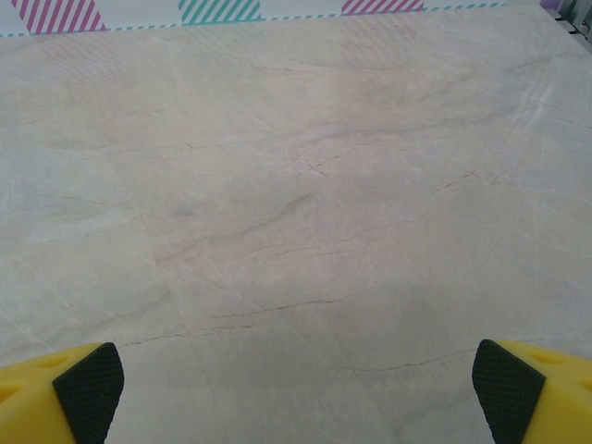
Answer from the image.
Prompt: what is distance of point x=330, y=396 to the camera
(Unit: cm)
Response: 14.8 centimetres

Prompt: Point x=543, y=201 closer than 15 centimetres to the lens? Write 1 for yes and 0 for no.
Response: 0

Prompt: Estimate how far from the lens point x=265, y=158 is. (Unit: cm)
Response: 23.6 centimetres

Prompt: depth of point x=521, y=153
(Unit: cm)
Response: 23.1 centimetres

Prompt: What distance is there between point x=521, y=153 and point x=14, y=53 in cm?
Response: 44.5 centimetres

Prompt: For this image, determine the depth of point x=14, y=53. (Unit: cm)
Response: 34.6 centimetres

